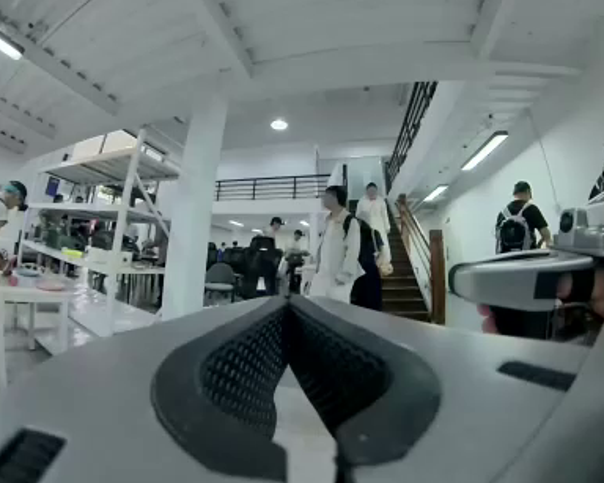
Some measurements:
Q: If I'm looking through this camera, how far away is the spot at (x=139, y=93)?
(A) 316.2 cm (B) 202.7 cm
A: B
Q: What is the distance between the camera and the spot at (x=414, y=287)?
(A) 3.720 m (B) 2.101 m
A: A
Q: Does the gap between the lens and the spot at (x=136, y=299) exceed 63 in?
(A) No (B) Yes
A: B
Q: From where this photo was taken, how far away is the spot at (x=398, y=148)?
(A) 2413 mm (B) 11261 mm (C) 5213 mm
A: C
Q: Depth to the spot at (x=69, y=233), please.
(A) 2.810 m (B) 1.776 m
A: B
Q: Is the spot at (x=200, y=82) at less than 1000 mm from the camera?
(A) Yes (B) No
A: B
